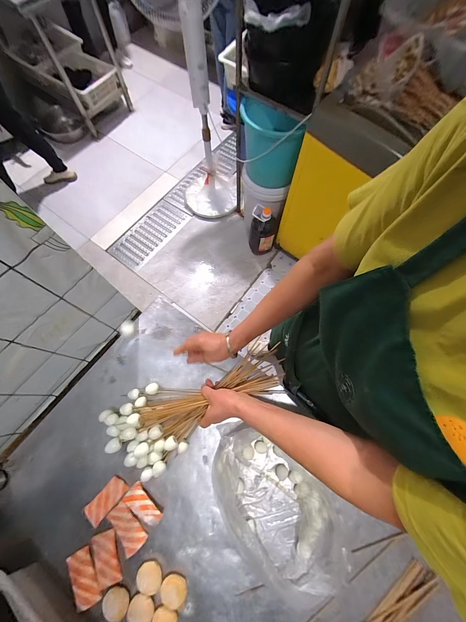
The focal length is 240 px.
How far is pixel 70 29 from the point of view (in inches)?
68.57

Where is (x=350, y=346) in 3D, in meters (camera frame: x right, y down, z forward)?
(0.141, 0.043, 0.288)

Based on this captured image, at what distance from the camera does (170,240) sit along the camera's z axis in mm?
1459

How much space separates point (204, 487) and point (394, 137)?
1169mm

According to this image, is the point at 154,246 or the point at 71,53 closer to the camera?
the point at 154,246

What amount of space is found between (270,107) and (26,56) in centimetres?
169.1

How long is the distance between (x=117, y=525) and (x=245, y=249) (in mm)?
1270

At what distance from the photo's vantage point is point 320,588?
399 mm

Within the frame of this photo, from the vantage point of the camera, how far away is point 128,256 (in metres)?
1.432

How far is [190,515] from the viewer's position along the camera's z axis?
1.540ft

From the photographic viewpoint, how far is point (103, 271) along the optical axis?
4.353ft

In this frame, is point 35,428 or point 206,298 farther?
point 206,298

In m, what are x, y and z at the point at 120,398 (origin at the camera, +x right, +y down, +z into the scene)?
(-0.245, 0.191, 0.523)

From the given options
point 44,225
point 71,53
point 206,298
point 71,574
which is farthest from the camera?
point 71,53

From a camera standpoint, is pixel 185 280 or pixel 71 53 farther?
pixel 71 53

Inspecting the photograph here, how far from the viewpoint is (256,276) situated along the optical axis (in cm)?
136.6

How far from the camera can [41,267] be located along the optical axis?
331 millimetres

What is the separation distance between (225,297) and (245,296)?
0.372ft

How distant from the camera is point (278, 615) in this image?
16.29 inches

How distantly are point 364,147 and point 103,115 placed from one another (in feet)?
7.549

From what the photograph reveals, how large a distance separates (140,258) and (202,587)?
138.4 cm

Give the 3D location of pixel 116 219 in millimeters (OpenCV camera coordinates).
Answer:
(-778, -611, 1599)

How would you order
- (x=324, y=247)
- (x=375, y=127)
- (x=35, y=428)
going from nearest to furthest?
(x=324, y=247), (x=35, y=428), (x=375, y=127)
